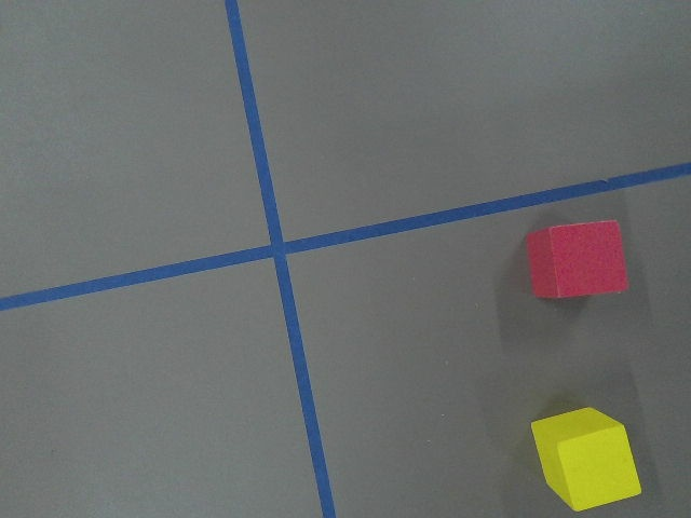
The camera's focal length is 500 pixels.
measured depth of pixel (x=132, y=206): 15.7 in
pixel (x=377, y=193) camera distance: 15.7 in
pixel (x=320, y=52) depth: 15.9 in
depth of pixel (x=97, y=179): 15.8 in
pixel (x=351, y=487) depth value: 15.5 in
pixel (x=286, y=99) depth: 15.8 in
pixel (x=403, y=494) z distance from camera: 15.5 in
